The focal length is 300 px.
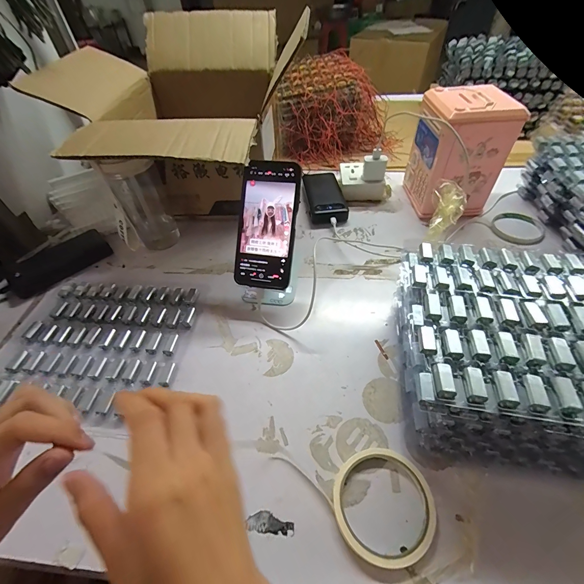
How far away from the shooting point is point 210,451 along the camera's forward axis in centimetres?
18.0

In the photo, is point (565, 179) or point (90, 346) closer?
point (90, 346)

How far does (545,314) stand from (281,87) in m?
0.70

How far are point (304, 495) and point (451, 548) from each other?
5.30 inches

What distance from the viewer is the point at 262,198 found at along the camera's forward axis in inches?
16.64

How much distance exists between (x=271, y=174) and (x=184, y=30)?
1.346 feet

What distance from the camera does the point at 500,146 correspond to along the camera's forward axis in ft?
1.57

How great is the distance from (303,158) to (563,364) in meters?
0.64

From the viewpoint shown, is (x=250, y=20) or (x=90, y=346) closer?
(x=90, y=346)

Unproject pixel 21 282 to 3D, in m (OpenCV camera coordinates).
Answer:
(-0.455, -0.017, 0.508)

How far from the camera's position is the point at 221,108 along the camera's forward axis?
0.67m

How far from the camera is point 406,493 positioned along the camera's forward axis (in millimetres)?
294

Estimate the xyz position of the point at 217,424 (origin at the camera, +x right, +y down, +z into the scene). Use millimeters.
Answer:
(-48, 85, 194)

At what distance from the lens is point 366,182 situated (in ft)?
1.98

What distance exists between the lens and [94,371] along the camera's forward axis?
389 millimetres

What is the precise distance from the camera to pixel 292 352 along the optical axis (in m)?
0.40

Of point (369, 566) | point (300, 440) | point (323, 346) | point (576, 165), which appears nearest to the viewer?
point (369, 566)

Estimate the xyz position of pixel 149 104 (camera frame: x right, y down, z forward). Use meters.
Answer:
(-0.293, -0.384, 0.618)

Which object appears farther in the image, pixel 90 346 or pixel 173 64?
pixel 173 64

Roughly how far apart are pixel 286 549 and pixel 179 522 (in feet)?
0.59

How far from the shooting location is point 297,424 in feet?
1.13

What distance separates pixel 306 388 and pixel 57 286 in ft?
1.45

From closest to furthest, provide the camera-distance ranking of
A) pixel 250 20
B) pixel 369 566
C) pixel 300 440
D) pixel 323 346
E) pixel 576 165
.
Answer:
pixel 369 566 < pixel 300 440 < pixel 323 346 < pixel 576 165 < pixel 250 20
